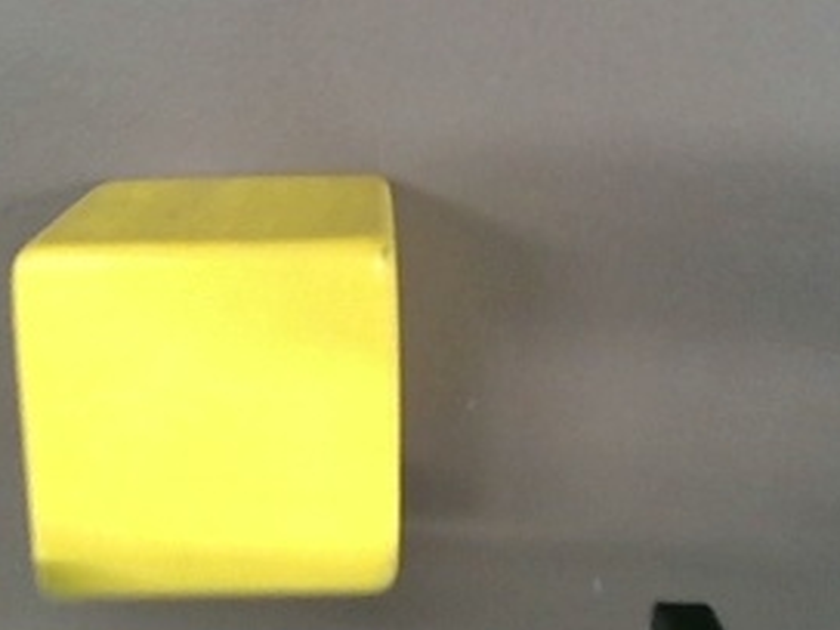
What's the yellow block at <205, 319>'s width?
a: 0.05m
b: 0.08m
a
